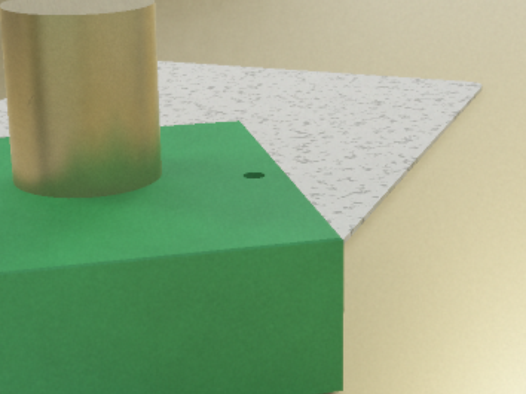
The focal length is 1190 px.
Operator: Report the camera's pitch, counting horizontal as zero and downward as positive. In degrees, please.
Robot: 18 deg
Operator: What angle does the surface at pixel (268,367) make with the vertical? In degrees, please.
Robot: 0 deg
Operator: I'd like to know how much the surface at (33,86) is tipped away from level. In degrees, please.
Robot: 90 deg
